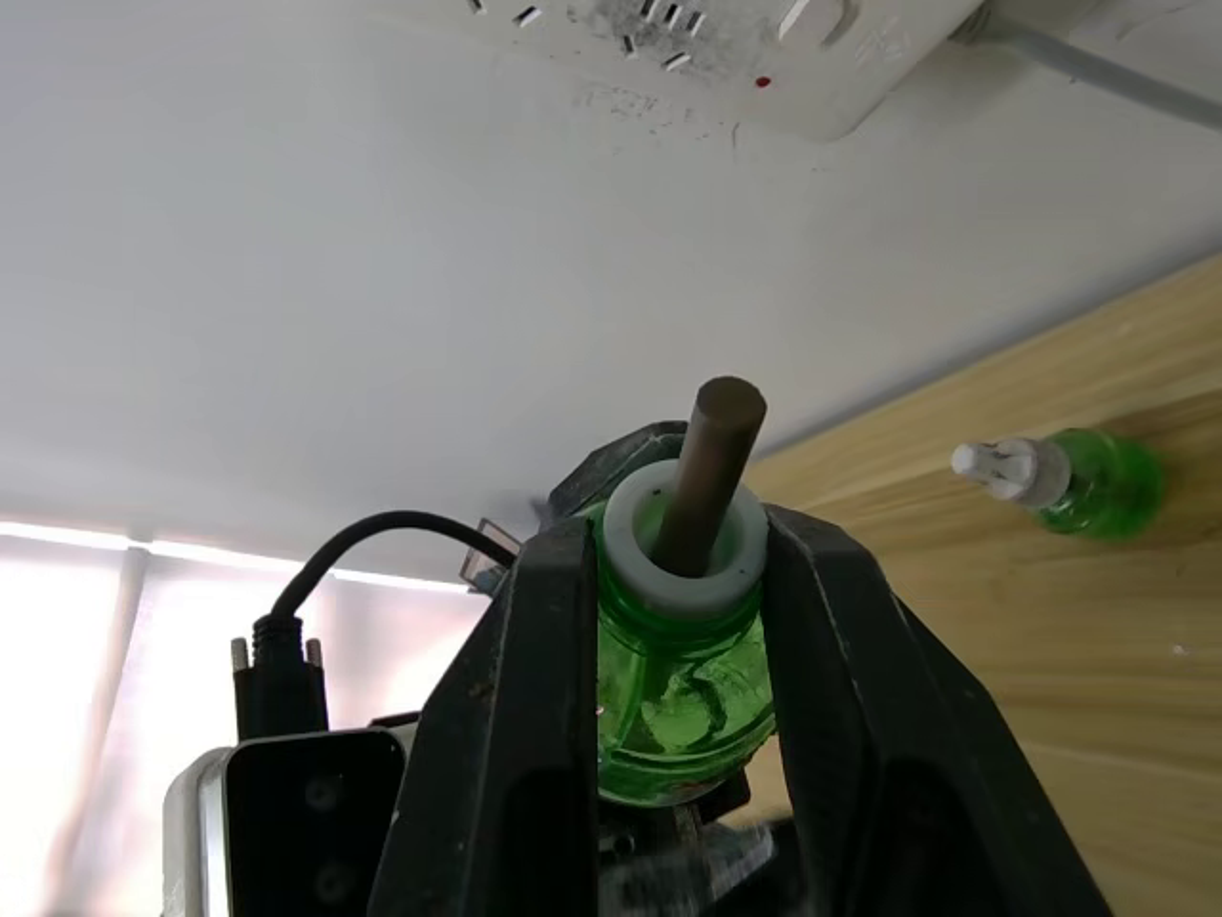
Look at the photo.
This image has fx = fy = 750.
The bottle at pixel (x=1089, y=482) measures 1.5 inches across.
